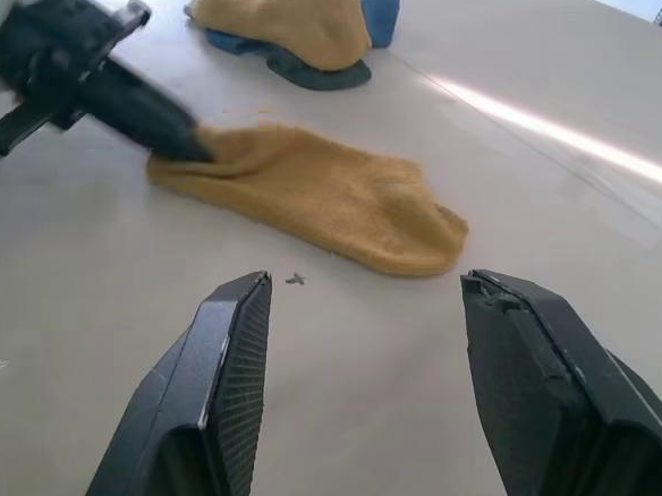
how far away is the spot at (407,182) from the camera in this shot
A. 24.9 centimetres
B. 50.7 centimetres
A
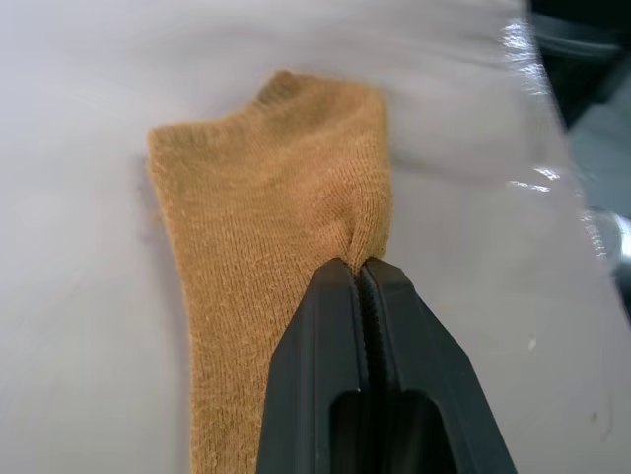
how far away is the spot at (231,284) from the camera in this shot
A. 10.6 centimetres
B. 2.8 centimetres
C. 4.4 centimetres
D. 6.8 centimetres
A
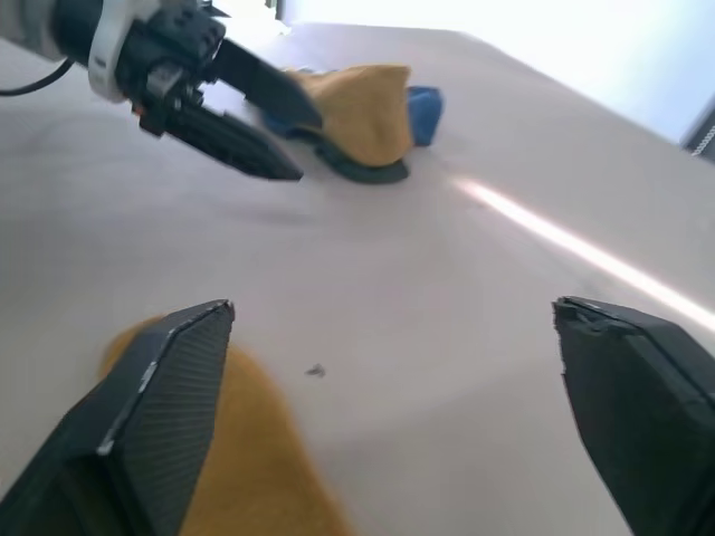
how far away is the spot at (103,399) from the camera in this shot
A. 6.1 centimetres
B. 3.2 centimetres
A
